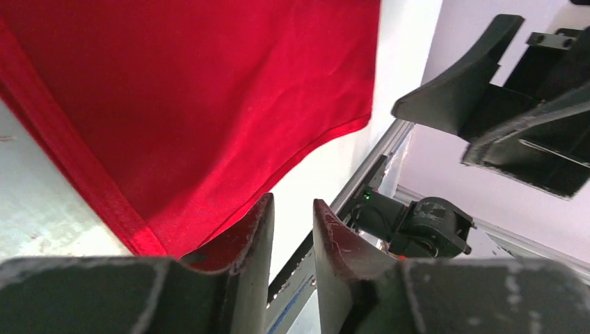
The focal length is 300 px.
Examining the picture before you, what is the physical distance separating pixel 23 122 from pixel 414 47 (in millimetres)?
453

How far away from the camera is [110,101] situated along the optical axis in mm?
101

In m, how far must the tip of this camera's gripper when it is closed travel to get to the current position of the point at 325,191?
0.191

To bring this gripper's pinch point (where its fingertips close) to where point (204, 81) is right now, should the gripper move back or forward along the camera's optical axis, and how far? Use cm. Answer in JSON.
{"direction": "back", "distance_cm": 1.8}

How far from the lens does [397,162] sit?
0.634 m

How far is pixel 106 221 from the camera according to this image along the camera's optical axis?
0.117 meters

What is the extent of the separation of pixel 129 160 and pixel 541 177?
0.761 feet

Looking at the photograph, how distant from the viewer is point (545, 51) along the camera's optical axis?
224 millimetres

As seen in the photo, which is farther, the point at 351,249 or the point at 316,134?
the point at 316,134

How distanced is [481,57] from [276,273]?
0.265 metres

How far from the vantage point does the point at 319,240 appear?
0.099 m

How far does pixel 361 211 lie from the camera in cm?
43.4

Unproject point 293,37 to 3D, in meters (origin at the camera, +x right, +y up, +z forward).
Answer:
(-0.002, 0.076, 0.173)

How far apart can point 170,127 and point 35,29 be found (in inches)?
2.08

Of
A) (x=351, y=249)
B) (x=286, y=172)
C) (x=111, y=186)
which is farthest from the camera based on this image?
(x=286, y=172)

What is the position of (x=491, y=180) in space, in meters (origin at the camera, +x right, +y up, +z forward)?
(0.428, -0.027, 0.651)

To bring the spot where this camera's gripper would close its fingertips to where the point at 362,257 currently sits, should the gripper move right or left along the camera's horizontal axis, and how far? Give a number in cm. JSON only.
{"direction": "right", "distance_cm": 1.8}

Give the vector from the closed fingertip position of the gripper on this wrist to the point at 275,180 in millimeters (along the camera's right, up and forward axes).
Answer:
(-13, 9, 68)

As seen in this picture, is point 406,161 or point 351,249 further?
point 406,161

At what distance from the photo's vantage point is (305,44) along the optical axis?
0.187 meters

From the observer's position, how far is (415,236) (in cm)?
38.5

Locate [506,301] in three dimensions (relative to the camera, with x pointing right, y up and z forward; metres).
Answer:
(0.022, -0.014, 0.031)

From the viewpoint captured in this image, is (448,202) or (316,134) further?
(448,202)

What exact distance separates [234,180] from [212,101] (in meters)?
0.053

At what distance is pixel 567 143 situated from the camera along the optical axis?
181 millimetres

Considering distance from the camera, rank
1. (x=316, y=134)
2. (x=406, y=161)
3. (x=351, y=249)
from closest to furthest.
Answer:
(x=351, y=249) → (x=316, y=134) → (x=406, y=161)

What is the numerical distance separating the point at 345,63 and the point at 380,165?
10.65 inches
